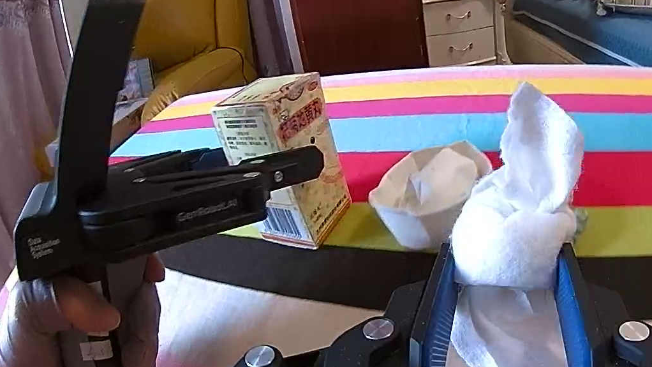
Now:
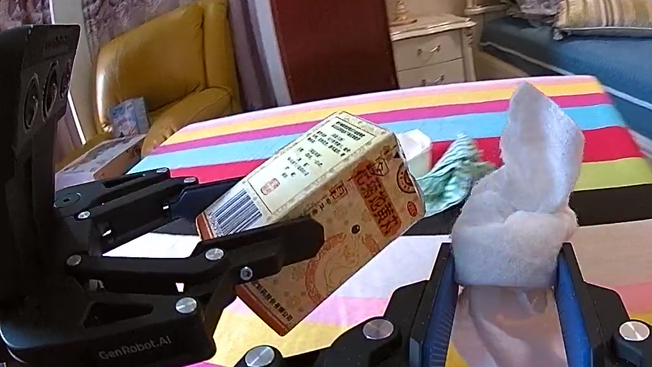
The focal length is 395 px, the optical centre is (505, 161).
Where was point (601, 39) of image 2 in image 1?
[648, 19]
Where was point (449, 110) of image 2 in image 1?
[500, 102]
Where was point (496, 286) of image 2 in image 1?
moved
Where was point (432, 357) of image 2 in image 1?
on the gripper
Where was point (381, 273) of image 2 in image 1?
out of view
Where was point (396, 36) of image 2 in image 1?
out of view
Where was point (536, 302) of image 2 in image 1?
moved
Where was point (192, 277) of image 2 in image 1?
on the gripper
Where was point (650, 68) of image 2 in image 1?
out of view
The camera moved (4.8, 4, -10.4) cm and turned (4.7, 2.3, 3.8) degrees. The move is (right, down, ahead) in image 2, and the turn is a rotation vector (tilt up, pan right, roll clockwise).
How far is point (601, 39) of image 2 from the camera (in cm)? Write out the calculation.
In image 1: (648, 19)
Lens distortion: too large to triangulate
Depth: about 132.7 cm
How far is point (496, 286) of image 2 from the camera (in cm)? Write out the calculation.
In image 1: it moved, so can't triangulate
Depth: about 10.6 cm
